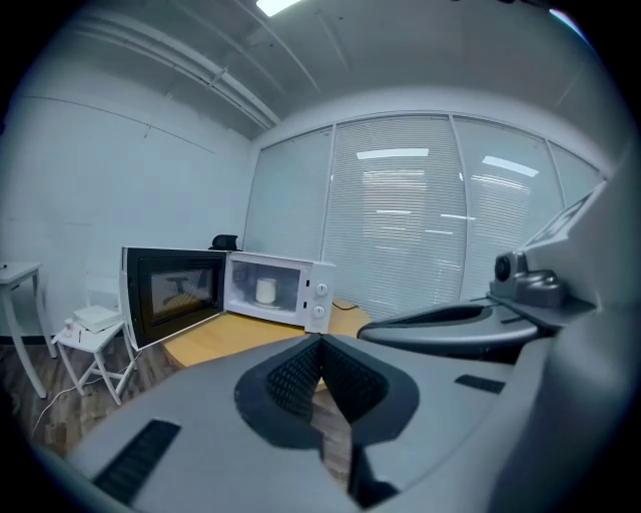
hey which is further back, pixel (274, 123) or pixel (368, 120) pixel (274, 123)
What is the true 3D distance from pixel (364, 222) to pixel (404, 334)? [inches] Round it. 47 inches
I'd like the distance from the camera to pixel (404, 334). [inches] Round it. 3 inches
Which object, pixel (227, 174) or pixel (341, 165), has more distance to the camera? pixel (227, 174)
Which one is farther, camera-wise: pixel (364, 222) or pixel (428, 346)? pixel (364, 222)
